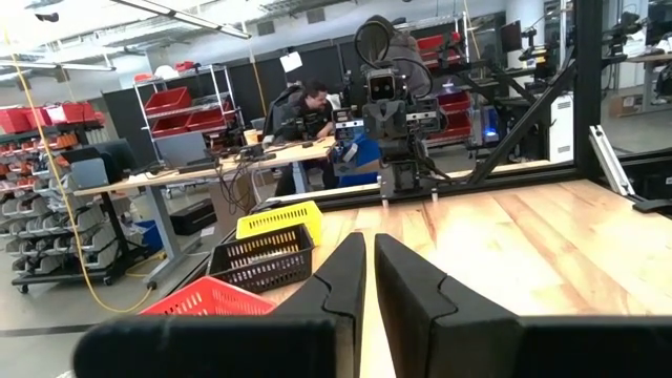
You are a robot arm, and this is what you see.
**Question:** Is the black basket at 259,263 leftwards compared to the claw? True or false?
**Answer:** True.

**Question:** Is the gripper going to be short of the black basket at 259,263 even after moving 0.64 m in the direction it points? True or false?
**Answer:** False.

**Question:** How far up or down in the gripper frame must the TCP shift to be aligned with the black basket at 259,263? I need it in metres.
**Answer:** down by 0.198

